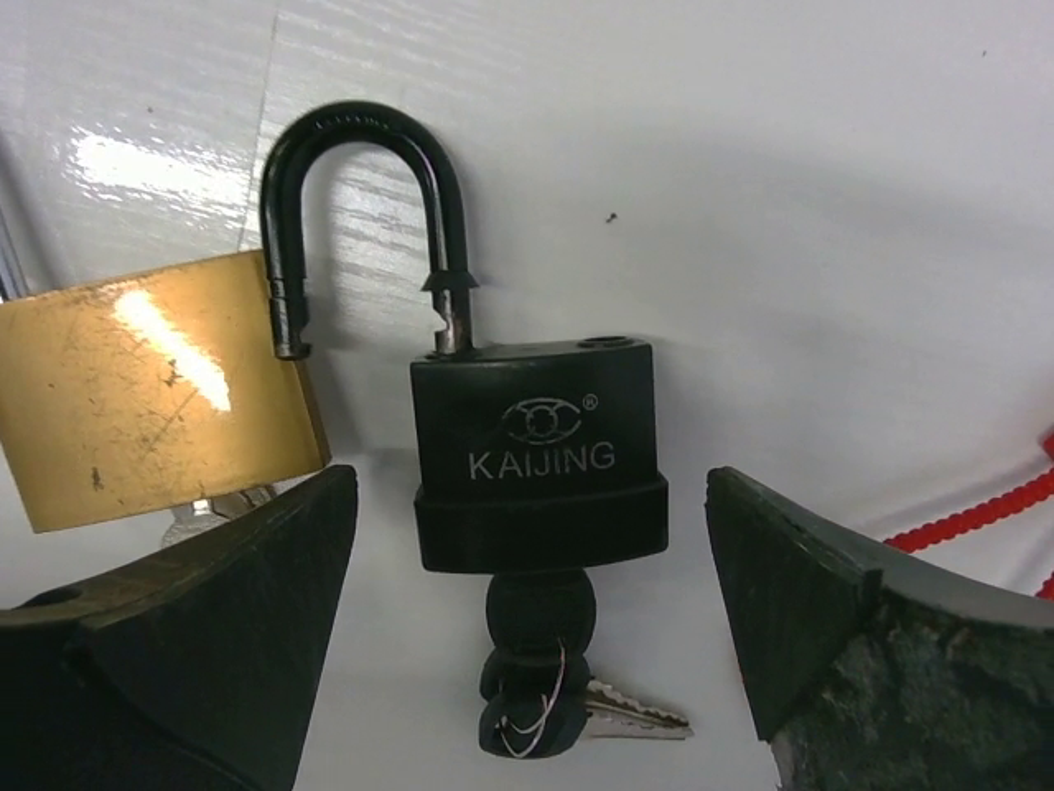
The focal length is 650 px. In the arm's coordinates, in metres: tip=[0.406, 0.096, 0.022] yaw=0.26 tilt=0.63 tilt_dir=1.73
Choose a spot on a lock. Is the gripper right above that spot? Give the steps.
Lock: pixel (544, 478)
Where the gripper would land: (529, 483)
Gap right in the image ≈ 0.003 m
Gap up in the image ≈ 0.006 m
Image right, in the arm's axes = (cos(yaw), sin(yaw)) = (cos(0.26), sin(0.26)) = (0.966, 0.257)
Image up, in the arm's axes = (-sin(yaw), cos(yaw)) = (-0.257, 0.966)
Move = gap right × image right + gap up × image up = 0.003 × (0.966, 0.257) + 0.006 × (-0.257, 0.966) = (0.001, 0.007) m
New position = tip + move = (0.406, 0.096) + (0.001, 0.007) = (0.407, 0.103) m
Length of the move = √(0.001² + 0.007²) = 0.007 m
Lined up (within 0.02 m)? 0.007 < 0.02, so yes
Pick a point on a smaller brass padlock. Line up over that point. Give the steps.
Smaller brass padlock: pixel (149, 396)
Where the gripper would land: (529, 483)
Gap right in the image ≈ -0.081 m
Gap up in the image ≈ 0.024 m
Image right, in the arm's axes = (cos(yaw), sin(yaw)) = (cos(0.26), sin(0.26)) = (0.966, 0.257)
Image up, in the arm's axes = (-sin(yaw), cos(yaw)) = (-0.257, 0.966)
Move = gap right × image right + gap up × image up = -0.081 × (0.966, 0.257) + 0.024 × (-0.257, 0.966) = (-0.084, 0.002) m
New position = tip + move = (0.406, 0.096) + (-0.084, 0.002) = (0.322, 0.098) m
Length of the move = √((-0.084)² + 0.002²) = 0.084 m
Lined up to begin with (within 0.02 m)? 0.084 ≥ 0.02, so no
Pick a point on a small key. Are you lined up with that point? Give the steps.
Small key: pixel (521, 725)
Where the gripper would land: (529, 483)
Gap right in the image ≈ -0.003 m
Gap up in the image ≈ -0.065 m
Image right, in the arm's axes = (cos(yaw), sin(yaw)) = (cos(0.26), sin(0.26)) = (0.966, 0.257)
Image up, in the arm's axes = (-sin(yaw), cos(yaw)) = (-0.257, 0.966)
Move = gap right × image right + gap up × image up = -0.003 × (0.966, 0.257) + (-0.065) × (-0.257, 0.966) = (0.014, -0.064) m
New position = tip + move = (0.406, 0.096) + (0.014, -0.064) = (0.420, 0.032) m
Length of the move = √(0.014² + (-0.064)²) = 0.066 m
Lined up (within 0.02 m)? 0.066 ≥ 0.02, so no
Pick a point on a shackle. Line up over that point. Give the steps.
Shackle: pixel (326, 127)
Where the gripper would land: (529, 483)
Gap right in the image ≈ -0.041 m
Gap up in the image ≈ 0.077 m
Image right, in the arm's axes = (cos(yaw), sin(yaw)) = (cos(0.26), sin(0.26)) = (0.966, 0.257)
Image up, in the arm's axes = (-sin(yaw), cos(yaw)) = (-0.257, 0.966)
Move = gap right × image right + gap up × image up = -0.041 × (0.966, 0.257) + 0.077 × (-0.257, 0.966) = (-0.059, 0.064) m
New position = tip + move = (0.406, 0.096) + (-0.059, 0.064) = (0.347, 0.160) m
Length of the move = √((-0.059)² + 0.064²) = 0.087 m
Lined up to begin with (within 0.02 m)? 0.087 ≥ 0.02, so no
